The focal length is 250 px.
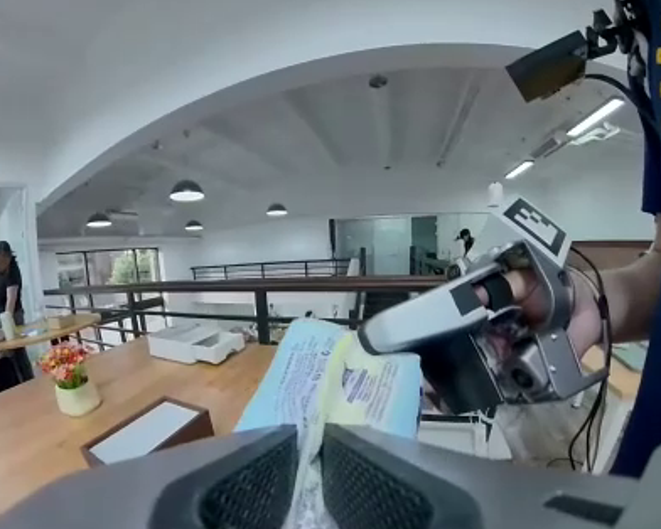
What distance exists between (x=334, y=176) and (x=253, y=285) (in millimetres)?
5625

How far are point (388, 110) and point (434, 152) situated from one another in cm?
194.1

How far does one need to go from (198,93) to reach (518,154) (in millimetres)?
5976

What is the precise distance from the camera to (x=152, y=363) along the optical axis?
764mm

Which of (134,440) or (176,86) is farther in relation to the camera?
(176,86)

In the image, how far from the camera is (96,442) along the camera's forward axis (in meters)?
0.25

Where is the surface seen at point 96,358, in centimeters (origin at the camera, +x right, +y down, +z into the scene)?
(-96.4, 35.6, 76.1)

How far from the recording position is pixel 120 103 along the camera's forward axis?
62.11 inches

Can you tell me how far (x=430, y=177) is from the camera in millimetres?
6114

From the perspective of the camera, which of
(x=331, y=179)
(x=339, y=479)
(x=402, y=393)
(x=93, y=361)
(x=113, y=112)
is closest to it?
(x=339, y=479)

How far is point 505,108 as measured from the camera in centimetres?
332.6

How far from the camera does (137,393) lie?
549mm

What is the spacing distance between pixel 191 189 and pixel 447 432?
400.7 cm

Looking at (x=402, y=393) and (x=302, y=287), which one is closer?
(x=402, y=393)

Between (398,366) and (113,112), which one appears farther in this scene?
(113,112)

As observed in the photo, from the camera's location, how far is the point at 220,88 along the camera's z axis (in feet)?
4.31

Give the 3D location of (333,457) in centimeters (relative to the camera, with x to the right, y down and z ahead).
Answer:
(0.2, 8.2, 9.0)

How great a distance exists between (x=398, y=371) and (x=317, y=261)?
21.919 ft

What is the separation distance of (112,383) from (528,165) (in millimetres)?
6236

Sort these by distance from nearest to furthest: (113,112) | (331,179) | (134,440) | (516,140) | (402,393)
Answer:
(402,393), (134,440), (113,112), (516,140), (331,179)

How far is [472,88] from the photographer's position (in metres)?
3.01

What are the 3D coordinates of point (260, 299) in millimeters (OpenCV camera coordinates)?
(-392, 189, 1382)

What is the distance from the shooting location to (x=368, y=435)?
87 mm
